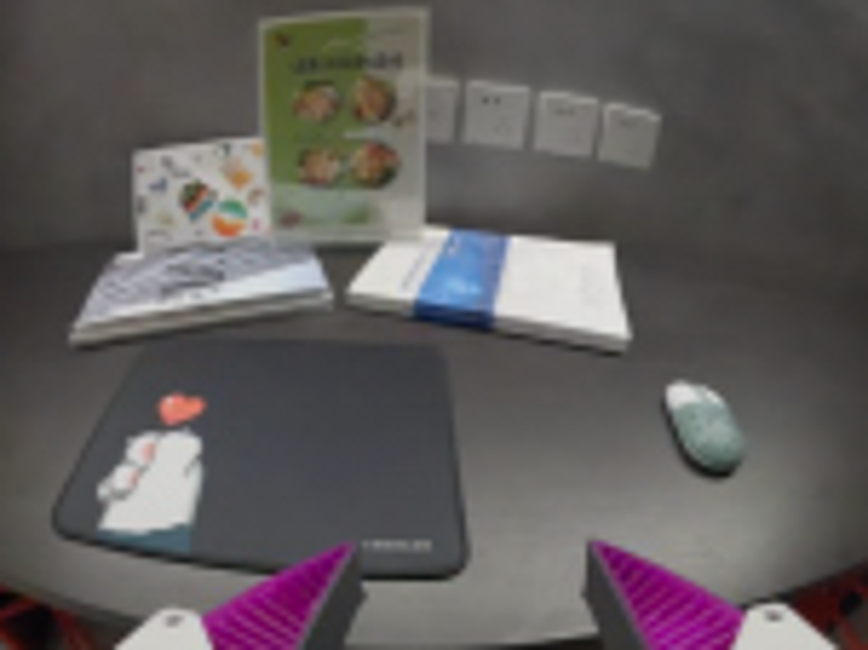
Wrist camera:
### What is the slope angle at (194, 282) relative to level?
~1 degree.

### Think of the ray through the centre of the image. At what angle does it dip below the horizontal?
~30 degrees.

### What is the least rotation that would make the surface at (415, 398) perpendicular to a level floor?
~88 degrees.

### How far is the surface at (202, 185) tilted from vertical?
~16 degrees.

